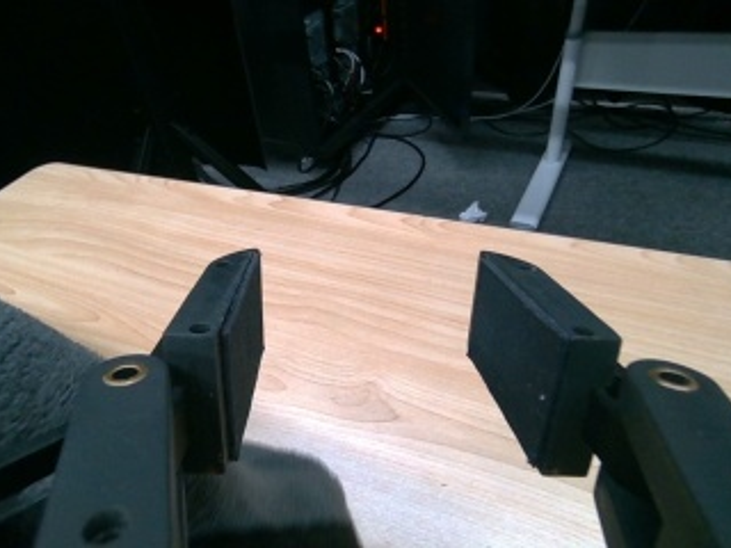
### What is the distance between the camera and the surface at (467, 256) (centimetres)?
I'd say 35.4 cm.

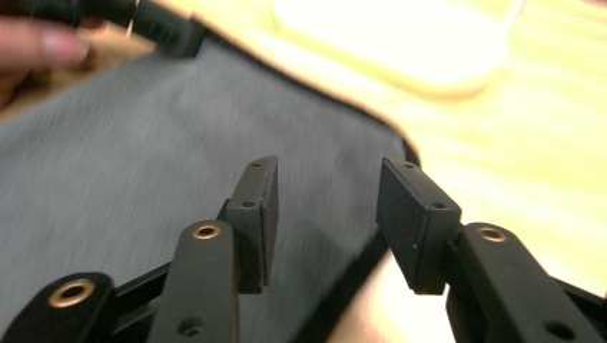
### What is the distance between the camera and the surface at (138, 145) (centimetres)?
I'd say 16.3 cm.

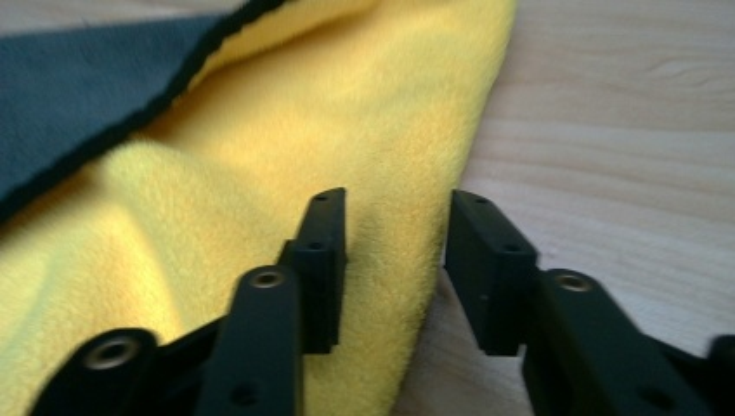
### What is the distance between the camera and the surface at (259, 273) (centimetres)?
I'd say 7.3 cm.

